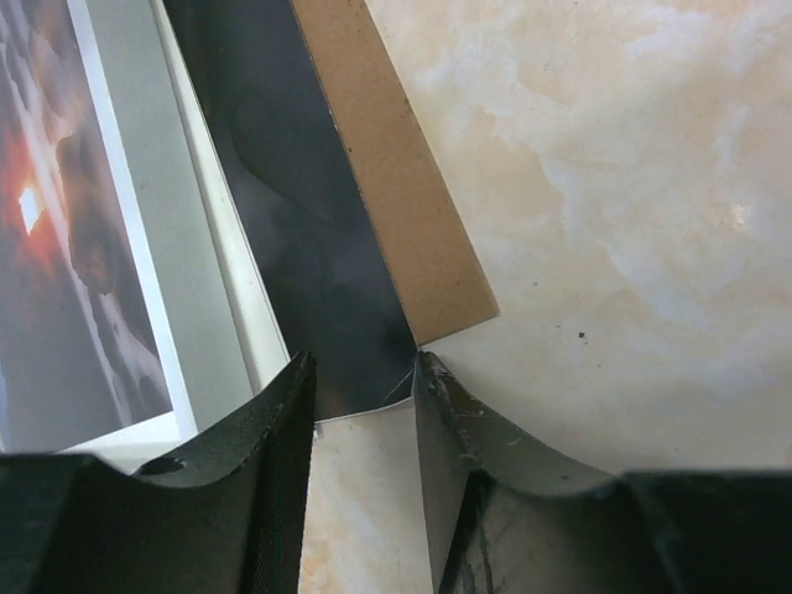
- how far ahead along the gripper direction is the brown backing board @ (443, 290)
Measure in inches.
- 0.5 in
- Do we move right or left to line up with the brown backing board?
- Right
